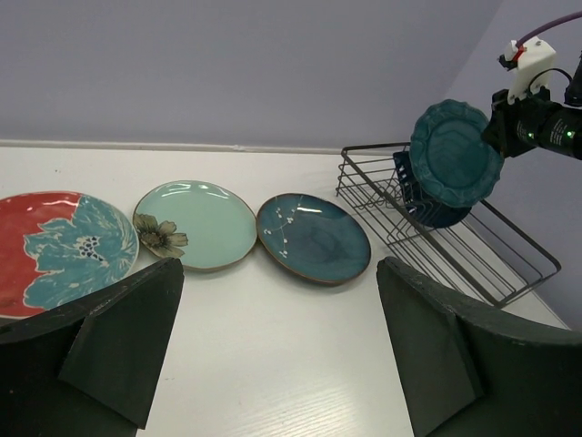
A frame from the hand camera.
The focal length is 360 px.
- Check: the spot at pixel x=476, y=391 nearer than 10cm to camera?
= Yes.
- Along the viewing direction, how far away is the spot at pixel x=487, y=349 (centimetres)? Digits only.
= 6.7
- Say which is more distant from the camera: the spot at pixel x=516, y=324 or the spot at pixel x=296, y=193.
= spot at pixel x=296, y=193
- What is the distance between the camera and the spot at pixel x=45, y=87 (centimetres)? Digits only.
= 57.7
